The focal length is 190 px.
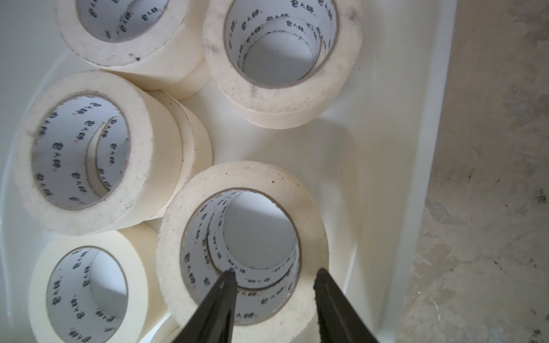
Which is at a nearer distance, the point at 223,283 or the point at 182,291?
the point at 223,283

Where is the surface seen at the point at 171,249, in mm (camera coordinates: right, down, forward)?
(-68, 49, 129)

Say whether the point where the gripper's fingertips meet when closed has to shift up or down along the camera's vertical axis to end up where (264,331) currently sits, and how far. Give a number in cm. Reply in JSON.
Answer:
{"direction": "down", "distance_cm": 4.2}

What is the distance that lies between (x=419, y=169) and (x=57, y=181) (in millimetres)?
256

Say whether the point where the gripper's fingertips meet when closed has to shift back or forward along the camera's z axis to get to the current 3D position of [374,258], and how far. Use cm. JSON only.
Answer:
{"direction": "forward", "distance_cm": 2.2}

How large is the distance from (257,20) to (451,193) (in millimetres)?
235

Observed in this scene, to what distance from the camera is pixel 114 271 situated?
0.206 m

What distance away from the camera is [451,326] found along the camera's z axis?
17.7cm

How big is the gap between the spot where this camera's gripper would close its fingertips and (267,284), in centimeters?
7.2

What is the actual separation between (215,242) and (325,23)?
196 millimetres

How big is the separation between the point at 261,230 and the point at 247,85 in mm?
127

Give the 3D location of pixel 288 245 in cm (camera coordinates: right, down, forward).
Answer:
(1.6, 6.8, 19.0)

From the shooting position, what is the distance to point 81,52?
5.78 inches

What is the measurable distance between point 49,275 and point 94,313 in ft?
0.187

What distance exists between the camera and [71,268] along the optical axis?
189 mm

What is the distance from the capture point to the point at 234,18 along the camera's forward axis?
0.145 meters

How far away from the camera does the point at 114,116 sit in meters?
0.181

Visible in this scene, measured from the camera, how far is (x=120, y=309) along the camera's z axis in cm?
20.2

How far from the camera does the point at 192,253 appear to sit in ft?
0.461

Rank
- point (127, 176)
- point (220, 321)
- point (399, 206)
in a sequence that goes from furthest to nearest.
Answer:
point (127, 176) → point (399, 206) → point (220, 321)

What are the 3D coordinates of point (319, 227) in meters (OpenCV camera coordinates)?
(0.029, 0.033, 0.121)

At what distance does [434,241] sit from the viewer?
18.4 centimetres

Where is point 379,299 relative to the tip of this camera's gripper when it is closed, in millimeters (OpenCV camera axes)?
(57, 14, 9)

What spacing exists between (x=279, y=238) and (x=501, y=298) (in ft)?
0.681

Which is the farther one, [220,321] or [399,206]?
[399,206]

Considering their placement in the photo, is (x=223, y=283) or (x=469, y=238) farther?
(x=469, y=238)

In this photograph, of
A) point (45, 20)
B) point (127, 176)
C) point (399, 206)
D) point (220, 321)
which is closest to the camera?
point (220, 321)
